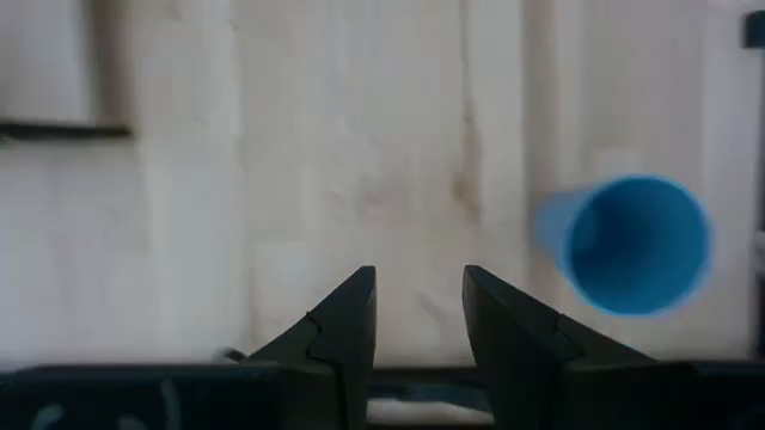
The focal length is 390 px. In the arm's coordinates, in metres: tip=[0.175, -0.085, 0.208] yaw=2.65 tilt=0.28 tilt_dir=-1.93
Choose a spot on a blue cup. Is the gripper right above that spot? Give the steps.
Blue cup: at (632, 244)
Going straight down, the gripper lands at: (409, 223)
Offset right in the picture ≈ 0.156 m
Offset up in the picture ≈ -0.011 m
Picture right, in the arm's axes = (cos(yaw), sin(yaw)) = (cos(2.65), sin(2.65)) = (-0.882, 0.472)
Picture up, in the arm's axes = (-sin(yaw), cos(yaw)) = (-0.472, -0.882)
Move = offset right × picture right + offset up × picture up = 0.156 × (-0.882, 0.472) + (-0.011) × (-0.472, -0.882) = (-0.132, 0.083) m
New position = tip + move = (0.175, -0.085) + (-0.132, 0.083) = (0.043, -0.002) m
Distance to move = √((-0.132)² + 0.083²) = 0.156 m
Lined up (within 0.02 m)? 0.156 ≥ 0.02, so no
